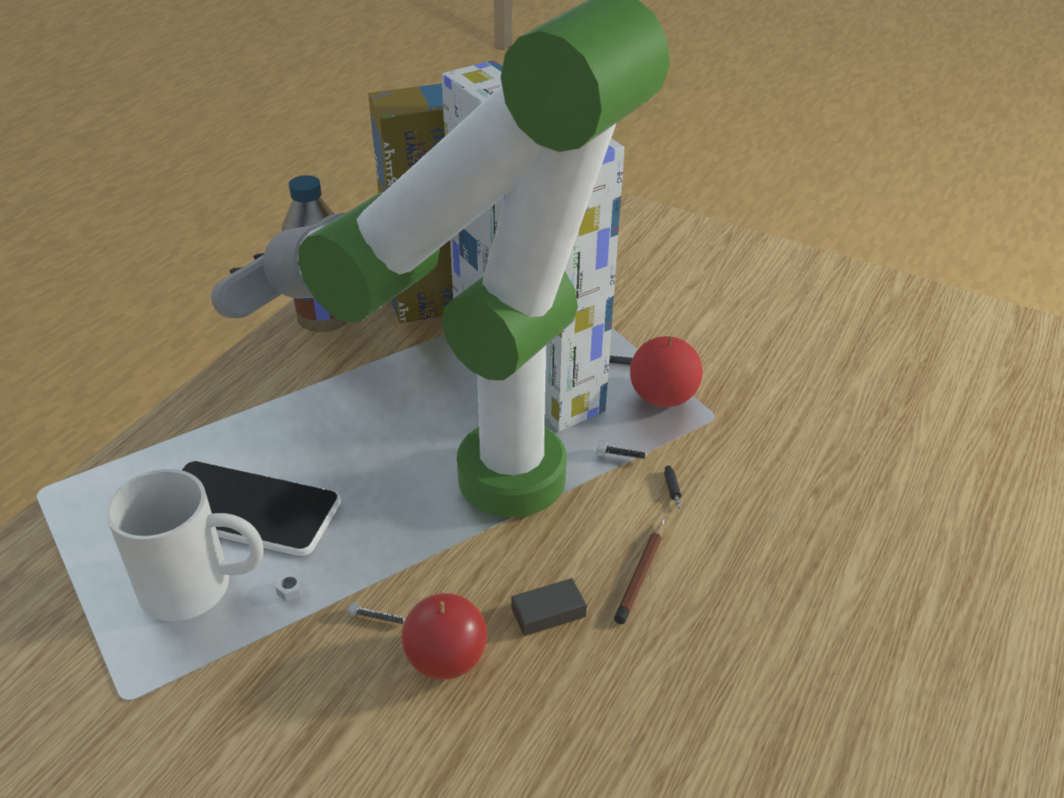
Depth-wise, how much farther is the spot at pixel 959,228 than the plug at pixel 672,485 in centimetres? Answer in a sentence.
The spot at pixel 959,228 is more remote from the camera than the plug at pixel 672,485 by 184.9 centimeters.

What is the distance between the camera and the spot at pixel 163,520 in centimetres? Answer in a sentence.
Looking through the camera, the spot at pixel 163,520 is about 82.3 centimeters away.

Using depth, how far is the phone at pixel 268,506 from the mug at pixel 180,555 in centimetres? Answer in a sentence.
Between the phone at pixel 268,506 and the mug at pixel 180,555, the distance is 12.9 centimeters.

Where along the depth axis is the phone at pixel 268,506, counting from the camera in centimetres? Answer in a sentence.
From where the picture was taken, the phone at pixel 268,506 is about 88.5 centimeters away.

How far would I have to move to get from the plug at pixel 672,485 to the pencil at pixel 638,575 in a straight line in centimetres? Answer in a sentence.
Measured in 3D, the distance from the plug at pixel 672,485 to the pencil at pixel 638,575 is 10.8 centimeters.

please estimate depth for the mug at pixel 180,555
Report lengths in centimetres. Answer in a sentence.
The depth at the mug at pixel 180,555 is 76.2 centimeters.

